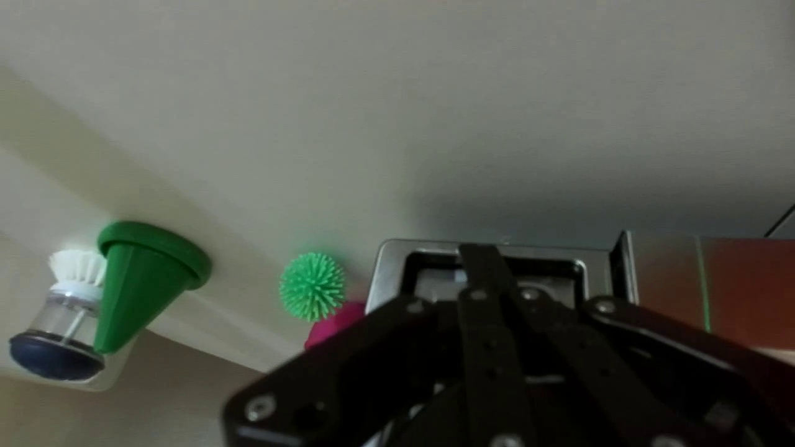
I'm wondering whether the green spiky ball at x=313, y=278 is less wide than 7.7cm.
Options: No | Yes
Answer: Yes
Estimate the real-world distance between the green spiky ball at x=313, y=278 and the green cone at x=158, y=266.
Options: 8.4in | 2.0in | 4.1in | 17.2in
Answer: 4.1in
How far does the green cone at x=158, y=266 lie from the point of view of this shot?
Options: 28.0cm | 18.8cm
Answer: 28.0cm
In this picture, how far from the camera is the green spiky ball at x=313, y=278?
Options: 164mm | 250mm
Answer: 250mm
